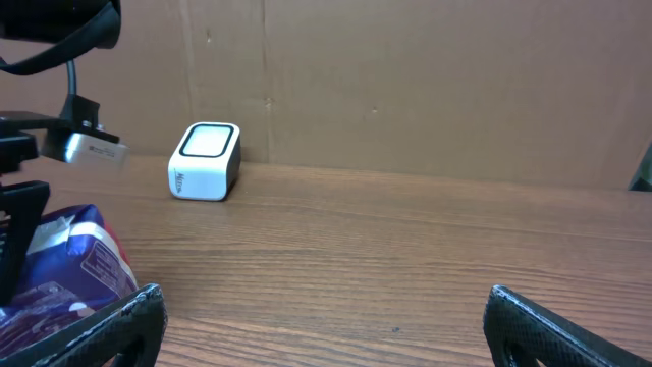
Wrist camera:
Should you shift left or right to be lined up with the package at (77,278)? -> left
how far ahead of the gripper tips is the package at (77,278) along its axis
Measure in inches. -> 3.8
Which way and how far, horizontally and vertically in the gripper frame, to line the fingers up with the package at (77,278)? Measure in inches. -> 6.4 left, 3.0 down
